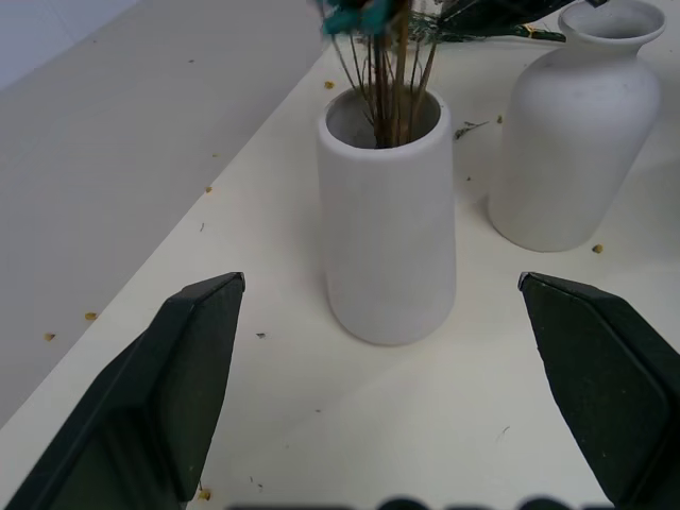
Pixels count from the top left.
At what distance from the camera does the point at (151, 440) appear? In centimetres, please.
~6.1 centimetres

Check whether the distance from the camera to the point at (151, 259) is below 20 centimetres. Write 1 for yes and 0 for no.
0

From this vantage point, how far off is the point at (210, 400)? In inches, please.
~3.1 inches

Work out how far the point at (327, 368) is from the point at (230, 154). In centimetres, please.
~23.6 centimetres

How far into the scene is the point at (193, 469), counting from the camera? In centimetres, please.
~7.1 centimetres

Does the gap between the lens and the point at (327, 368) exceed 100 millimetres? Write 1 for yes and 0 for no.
1

